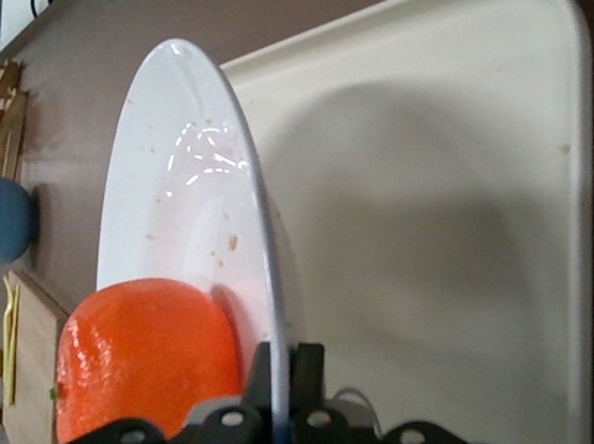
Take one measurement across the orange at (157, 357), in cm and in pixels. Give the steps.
Actual size ~ 6.2 cm
Endpoints: (57, 364), (237, 352)
Size in the image = sqrt((237 - 57)**2 + (364 - 352)**2) = 180 px
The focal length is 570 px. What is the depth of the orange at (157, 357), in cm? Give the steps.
Distance from the camera = focal length * actual size / size in the image = 570 * 6.2 / 180 = 19.6 cm
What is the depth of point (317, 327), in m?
0.252
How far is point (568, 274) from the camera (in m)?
0.157
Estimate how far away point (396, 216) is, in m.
0.215
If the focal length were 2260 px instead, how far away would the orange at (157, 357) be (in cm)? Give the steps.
Distance from the camera = focal length * actual size / size in the image = 2260 * 6.2 / 180 = 77.8 cm
